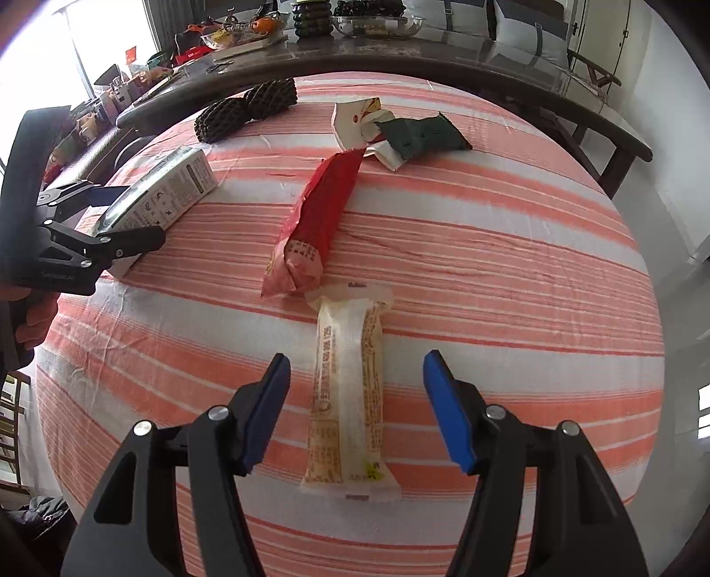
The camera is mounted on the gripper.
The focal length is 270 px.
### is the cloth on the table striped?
yes, it's striped

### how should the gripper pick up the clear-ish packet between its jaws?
close gently on both sides around the middle so it doesn't get crushed or torn.

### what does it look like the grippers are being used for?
picking up items from a table

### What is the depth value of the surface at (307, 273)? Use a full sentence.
Along the camera's viewing axis, the surface at (307, 273) is 5.2 inches out.

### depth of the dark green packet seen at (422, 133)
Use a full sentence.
In this image, the depth of the dark green packet seen at (422, 133) is roughly 7.9 inches.

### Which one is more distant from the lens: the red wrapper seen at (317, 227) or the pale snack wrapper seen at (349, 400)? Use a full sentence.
Of the red wrapper seen at (317, 227) and the pale snack wrapper seen at (349, 400), the more remote from the camera is the red wrapper.

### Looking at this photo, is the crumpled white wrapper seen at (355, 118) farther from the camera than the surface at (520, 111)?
No

